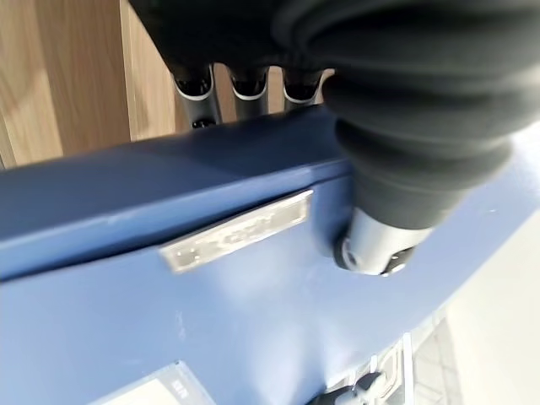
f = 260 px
How far off is the spot at pixel [55, 204] from whoever took this picture?
A) 42 millimetres B) 63 millimetres
B
Does the camera see the spot at pixel [117, 203] from a shorter distance than the spot at pixel [354, 202]?
A) Yes B) No
A
The spot at pixel [39, 244] from the spot at pixel [55, 204], distance?
10 millimetres
Camera distance of the spot at pixel [187, 140]?
A) 279 millimetres B) 186 millimetres C) 82 millimetres D) 124 millimetres
C
Less than 200 millimetres from the camera: is that where the spot at pixel [94, 389] is?
A) No B) Yes
B
Measure the straight-line distance from the spot at pixel [94, 389] to the spot at pixel [382, 62].
A) 217 millimetres B) 131 millimetres
B
